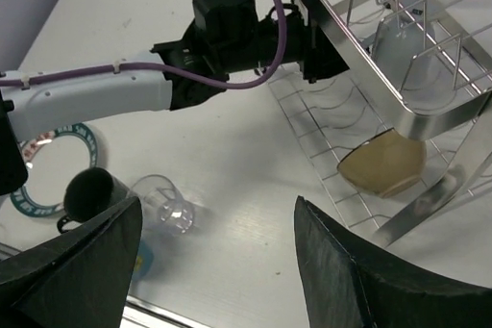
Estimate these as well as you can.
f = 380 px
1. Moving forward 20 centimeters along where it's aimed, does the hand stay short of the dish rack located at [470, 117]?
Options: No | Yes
No
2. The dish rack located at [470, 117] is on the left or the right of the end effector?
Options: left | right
right
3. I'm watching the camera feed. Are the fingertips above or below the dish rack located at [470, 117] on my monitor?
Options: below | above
below
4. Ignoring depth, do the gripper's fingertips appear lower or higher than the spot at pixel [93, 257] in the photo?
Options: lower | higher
higher
